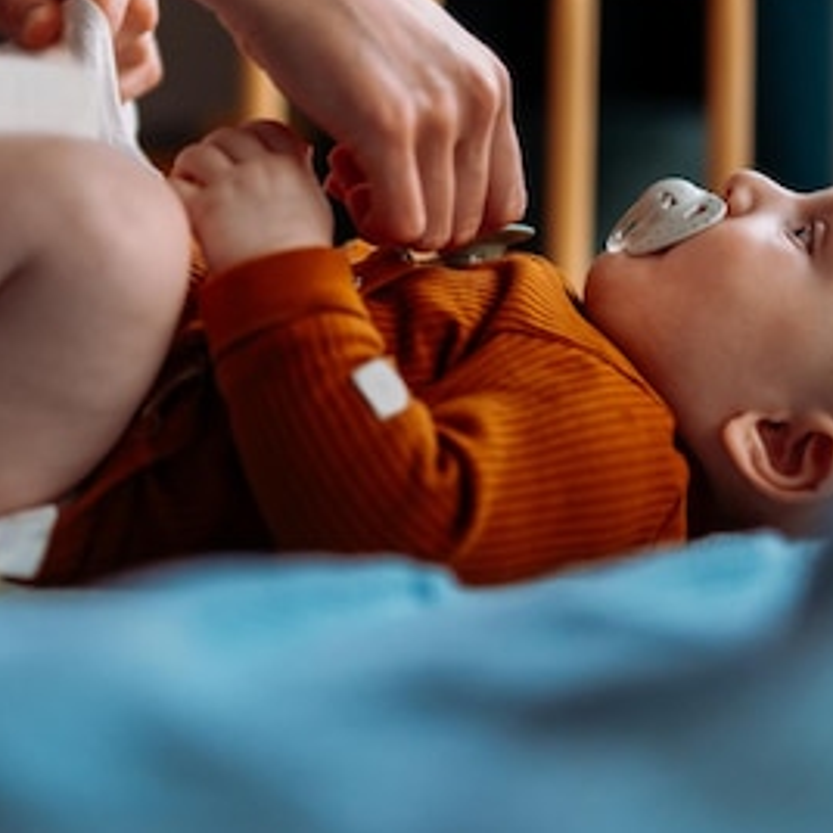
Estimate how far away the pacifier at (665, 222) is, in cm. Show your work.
Opposite edges: (605, 250), (717, 194)
Physical span ≈ 4.9 cm
Apparent span = √((717 − 605)² + (250 − 194)²) = 125 px
Focal length ≈ 1740 px
Distance = focal length × physical span ÷ apparent span = 1740 × 4.9 ÷ 125 = 68.2 cm
